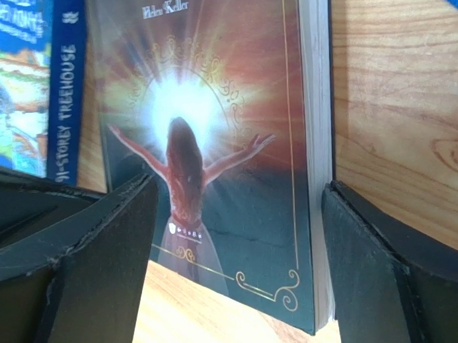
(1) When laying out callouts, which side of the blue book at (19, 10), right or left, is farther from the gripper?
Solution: left
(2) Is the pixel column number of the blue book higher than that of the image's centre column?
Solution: no
